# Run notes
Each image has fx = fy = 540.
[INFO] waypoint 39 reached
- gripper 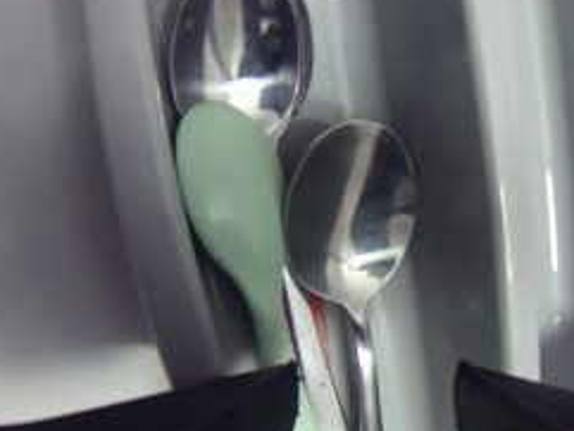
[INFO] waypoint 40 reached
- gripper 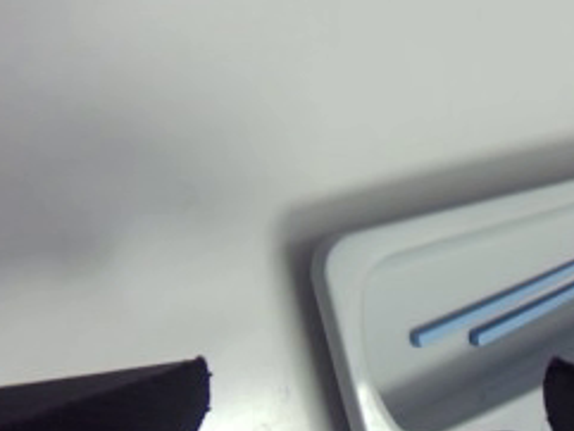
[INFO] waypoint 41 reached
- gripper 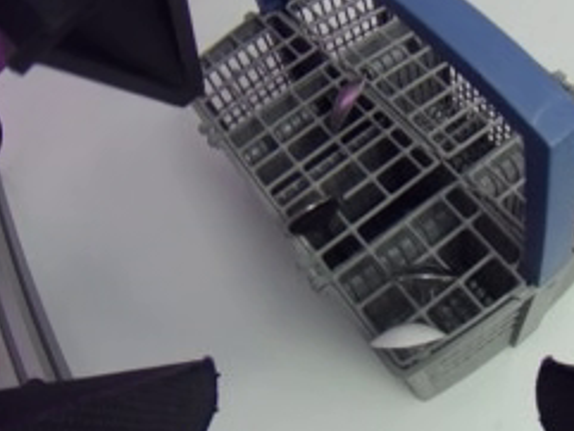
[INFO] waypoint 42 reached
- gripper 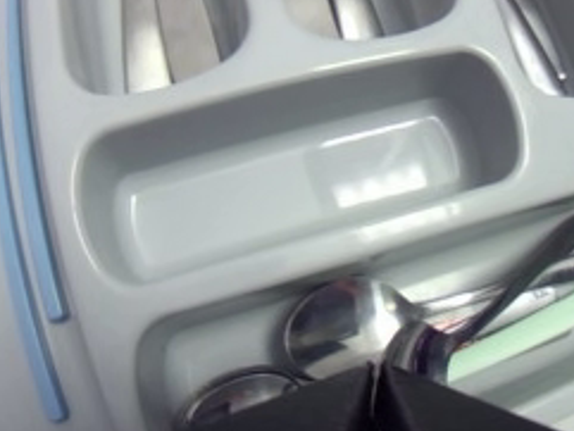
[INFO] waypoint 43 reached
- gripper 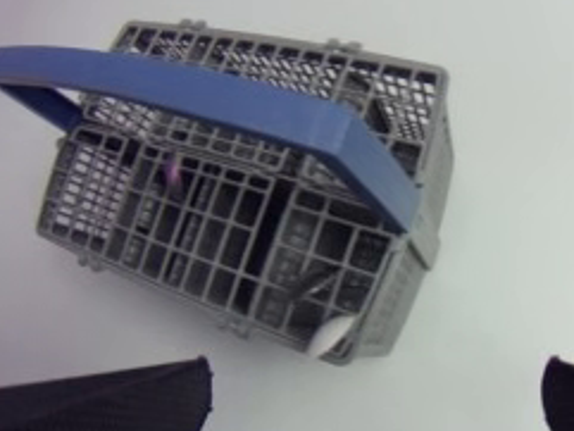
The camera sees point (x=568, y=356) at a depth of 29.8 cm.
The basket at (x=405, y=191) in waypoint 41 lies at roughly 23.4 cm from the camera.
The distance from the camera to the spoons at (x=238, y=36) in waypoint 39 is 10.2 cm.
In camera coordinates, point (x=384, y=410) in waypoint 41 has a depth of 30.3 cm.
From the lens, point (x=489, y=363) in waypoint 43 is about 31.5 cm away.
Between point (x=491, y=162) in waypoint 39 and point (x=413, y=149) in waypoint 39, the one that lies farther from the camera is point (x=413, y=149) in waypoint 39.
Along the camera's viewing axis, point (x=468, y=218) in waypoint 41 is 22.2 cm out.
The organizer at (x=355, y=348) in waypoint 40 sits 18.4 cm from the camera.
